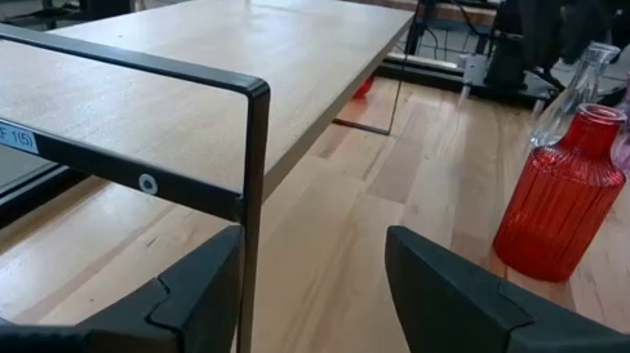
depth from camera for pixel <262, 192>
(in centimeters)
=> Around 12.6cm.
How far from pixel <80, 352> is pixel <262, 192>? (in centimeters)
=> Around 9.3cm.
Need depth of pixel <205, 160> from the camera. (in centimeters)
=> Around 13.0cm.
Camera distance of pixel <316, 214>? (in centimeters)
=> Around 36.1cm.
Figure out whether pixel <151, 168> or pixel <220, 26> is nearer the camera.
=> Pixel <151, 168>.
